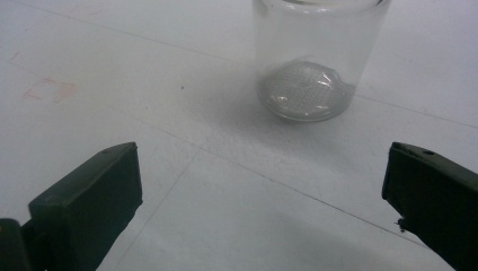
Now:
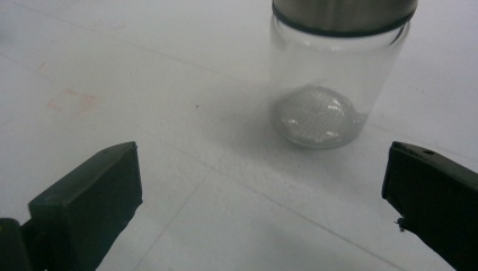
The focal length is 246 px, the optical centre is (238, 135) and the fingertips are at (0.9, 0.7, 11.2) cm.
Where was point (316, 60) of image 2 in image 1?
[301, 30]
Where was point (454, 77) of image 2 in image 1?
[441, 45]
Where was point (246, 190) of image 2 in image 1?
[236, 167]
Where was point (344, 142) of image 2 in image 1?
[334, 114]
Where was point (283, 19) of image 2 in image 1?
out of view
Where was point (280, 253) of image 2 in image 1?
[273, 227]
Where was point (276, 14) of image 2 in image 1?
out of view
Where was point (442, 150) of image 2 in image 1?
[431, 117]
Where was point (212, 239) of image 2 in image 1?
[204, 218]
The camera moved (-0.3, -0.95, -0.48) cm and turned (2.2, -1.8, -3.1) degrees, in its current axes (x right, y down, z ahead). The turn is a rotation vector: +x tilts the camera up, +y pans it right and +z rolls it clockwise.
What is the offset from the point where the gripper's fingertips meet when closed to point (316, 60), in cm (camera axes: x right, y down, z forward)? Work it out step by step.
In image 1: (301, 30)
Lens distortion: small
Without the rotation = (301, 30) rotated by (-2.2, 1.8, 3.1) degrees = (314, 44)
Parallax in y = 44 - 60 = -16 px
Pixels from centre = 44 - 135 = -91 px
Depth = (focal length * move down - pixels from centre * move ahead) / parallax = (246 * (-0.95) - (-91) * (-0.48)) / (-16) = (-233.7 - 43.68) / (-16) = -277.38 / (-16) = 17.3 cm
Right of the camera = (x - centre x) * depth / focal length = (316 - 238) * 17.3 / 246 = 5.5 cm
Down from the camera = (y - centre y) * depth / focal length = (60 - 135) * 17.3 / 246 = -5.3 cm
Offset = (right, down, depth) - fingertips = (5.5, -5.3, 17.3) - (0.9, 0.7, 11.2) = (4.6, -6.0, 6.1) cm
If I closed now, would that point be between the fingertips? no
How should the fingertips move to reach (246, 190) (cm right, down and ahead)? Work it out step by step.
In image 1: (236, 167)
Lens distortion: small
Without the rotation = (236, 167) rotated by (-2.2, 1.8, 3.1) degrees = (242, 177)
Parallax in y = 177 - 190 = -13 px
Pixels from centre = 177 - 135 = 42 px
Depth = (focal length * move down - pixels from centre * move ahead) / parallax = (246 * (-0.95) - 42 * (-0.48)) / (-13) = (-233.7 - (-20.16)) / (-13) = -213.54 / (-13) = 16.4 cm
Right of the camera = (x - centre x) * depth / focal length = (246 - 238) * 16.4 / 246 = 0.5 cm
Down from the camera = (y - centre y) * depth / focal length = (190 - 135) * 16.4 / 246 = 3.7 cm
Offset = (right, down, depth) - fingertips = (0.5, 3.7, 16.4) - (0.9, 0.7, 11.2) = (-0.4, 3.0, 5.2) cm
If I closed now, would that point be between the fingertips? no
